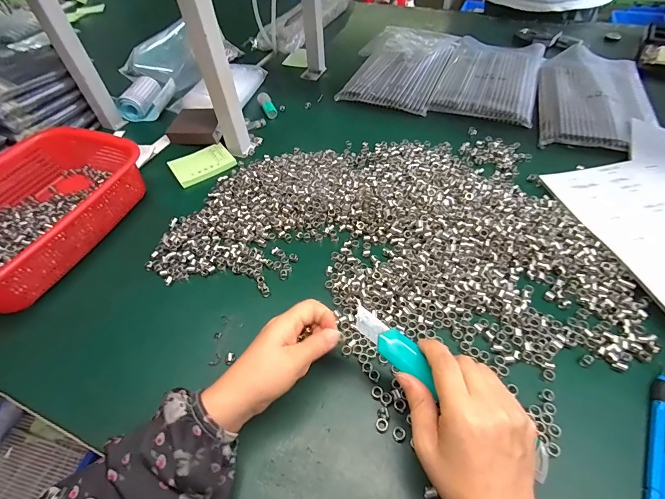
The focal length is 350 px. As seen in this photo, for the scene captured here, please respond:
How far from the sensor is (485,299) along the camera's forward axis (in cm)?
39.3

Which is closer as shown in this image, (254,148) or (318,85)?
(254,148)

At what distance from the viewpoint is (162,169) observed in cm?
59.9

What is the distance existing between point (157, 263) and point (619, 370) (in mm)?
530

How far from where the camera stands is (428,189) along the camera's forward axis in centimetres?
49.3

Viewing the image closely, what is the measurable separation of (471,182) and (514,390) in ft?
0.970

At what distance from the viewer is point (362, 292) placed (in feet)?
1.303

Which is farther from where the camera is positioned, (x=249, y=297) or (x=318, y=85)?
(x=318, y=85)

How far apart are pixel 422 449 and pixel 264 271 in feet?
0.889

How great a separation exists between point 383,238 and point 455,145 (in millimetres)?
252

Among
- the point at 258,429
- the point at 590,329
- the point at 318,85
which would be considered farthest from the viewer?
the point at 318,85

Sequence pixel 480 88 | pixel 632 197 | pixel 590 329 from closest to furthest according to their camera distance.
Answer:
pixel 590 329, pixel 632 197, pixel 480 88

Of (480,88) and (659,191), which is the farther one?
(480,88)

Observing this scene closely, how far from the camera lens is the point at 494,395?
0.238 meters

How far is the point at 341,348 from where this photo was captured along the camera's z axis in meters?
0.364

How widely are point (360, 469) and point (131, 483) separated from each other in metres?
0.177

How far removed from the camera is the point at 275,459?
30.6 cm

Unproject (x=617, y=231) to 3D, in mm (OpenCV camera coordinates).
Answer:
(356, -22, 436)

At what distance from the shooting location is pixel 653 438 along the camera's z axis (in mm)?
300

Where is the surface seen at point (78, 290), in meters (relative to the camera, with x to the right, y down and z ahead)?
(-0.324, 0.053, 0.446)

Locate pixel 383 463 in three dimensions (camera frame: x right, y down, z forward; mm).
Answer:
(44, 186, 303)

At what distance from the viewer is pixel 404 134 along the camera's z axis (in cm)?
64.8

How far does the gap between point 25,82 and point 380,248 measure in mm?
647
